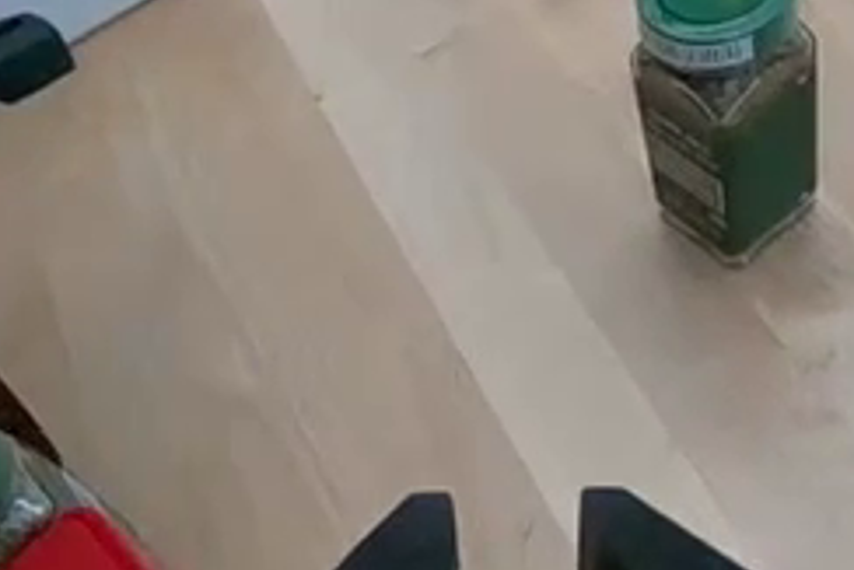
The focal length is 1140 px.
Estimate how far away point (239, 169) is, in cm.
49.0
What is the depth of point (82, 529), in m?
0.320
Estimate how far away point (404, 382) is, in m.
0.409
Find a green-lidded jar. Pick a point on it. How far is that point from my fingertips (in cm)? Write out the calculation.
Where the fingertips would meet: pixel (513, 534), depth ~ 10.9 cm
Green-lidded jar: pixel (729, 50), depth ~ 31.1 cm
Ahead = object depth - fingertip depth = 31.1 - 10.9 = 20.2 cm
Right of the fingertips ~ 7.9 cm
Down from the fingertips ~ -9.8 cm
Total distance = sqrt(ahead**2 + right**2 + down**2) = sqrt(20.2**2 + 7.9**2 + (-9.8)**2) = 23.8 cm
